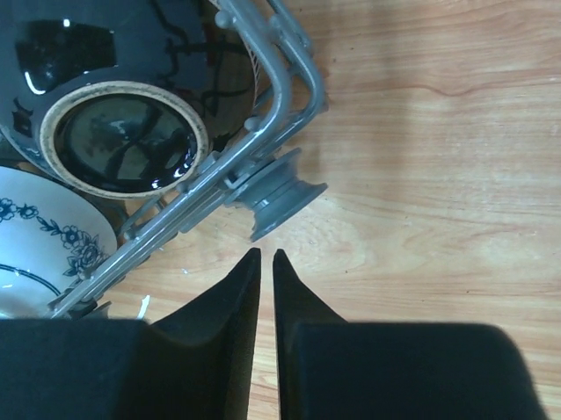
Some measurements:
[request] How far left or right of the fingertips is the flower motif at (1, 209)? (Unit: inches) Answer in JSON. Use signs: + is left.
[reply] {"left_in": 4.9}
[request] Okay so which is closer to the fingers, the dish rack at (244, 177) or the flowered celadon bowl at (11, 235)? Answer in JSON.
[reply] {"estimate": "dish rack"}
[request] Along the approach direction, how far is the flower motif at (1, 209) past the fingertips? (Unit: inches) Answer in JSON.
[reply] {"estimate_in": 1.1}
